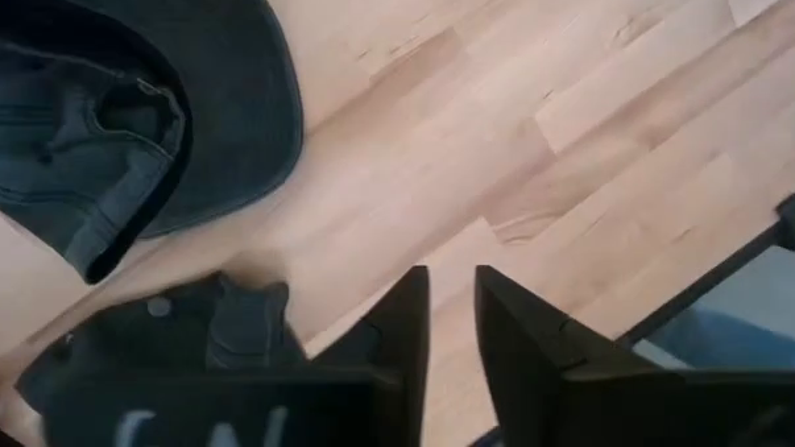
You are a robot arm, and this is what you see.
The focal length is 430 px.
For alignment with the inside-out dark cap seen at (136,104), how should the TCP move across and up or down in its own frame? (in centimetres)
The in-plane displacement from the gripper axis to the inside-out dark cap seen at (136,104) amounts to 19.4 cm to the left and 2.8 cm up.
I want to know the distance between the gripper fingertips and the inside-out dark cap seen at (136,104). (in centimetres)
About 27.2 cm from the inside-out dark cap seen at (136,104).
